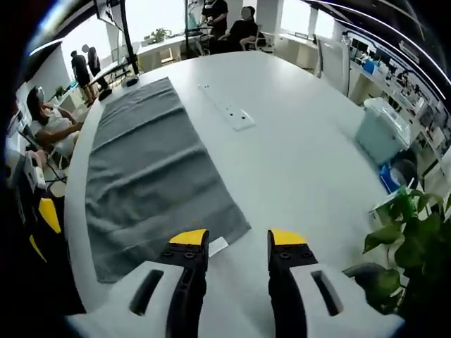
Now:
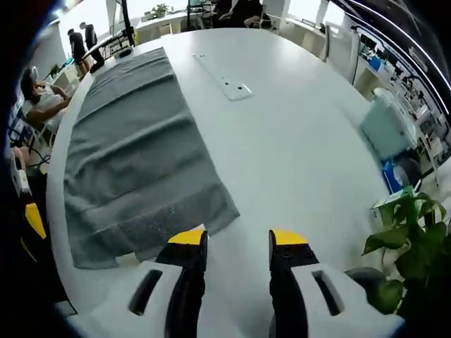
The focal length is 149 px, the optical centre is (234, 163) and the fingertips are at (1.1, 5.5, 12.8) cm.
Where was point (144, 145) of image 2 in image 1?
[165, 174]
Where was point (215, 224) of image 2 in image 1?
[231, 237]
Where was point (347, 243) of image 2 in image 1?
[347, 245]
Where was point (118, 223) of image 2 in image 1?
[145, 241]
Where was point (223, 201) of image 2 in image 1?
[237, 218]
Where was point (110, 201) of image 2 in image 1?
[136, 222]
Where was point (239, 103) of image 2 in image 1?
[243, 132]
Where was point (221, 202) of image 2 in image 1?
[235, 219]
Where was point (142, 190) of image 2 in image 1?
[166, 213]
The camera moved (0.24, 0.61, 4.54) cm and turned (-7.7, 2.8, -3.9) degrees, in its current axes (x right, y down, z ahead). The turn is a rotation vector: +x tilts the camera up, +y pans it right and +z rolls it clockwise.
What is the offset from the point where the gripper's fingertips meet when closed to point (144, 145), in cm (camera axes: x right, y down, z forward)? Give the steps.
Match in image 1: (165, 174)
Lens distortion: too large to triangulate
Estimated depth ≈ 21.5 cm
Right of the camera ≈ -15.0 cm
Down from the camera ≈ -3.0 cm
Offset = (right, down, depth) − fingertips = (-15.0, -3.0, 21.5) − (1.1, 5.5, 12.8) = (-16.1, -8.5, 8.7) cm
Between the fingers? no
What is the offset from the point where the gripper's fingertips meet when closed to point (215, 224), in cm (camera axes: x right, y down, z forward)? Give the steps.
Match in image 1: (231, 237)
Lens distortion: too large to triangulate
Estimated depth ≈ 17.5 cm
Right of the camera ≈ -2.4 cm
Down from the camera ≈ 7.8 cm
Offset = (right, down, depth) − fingertips = (-2.4, 7.8, 17.5) − (1.1, 5.5, 12.8) = (-3.5, 2.3, 4.7) cm
Between the fingers? no
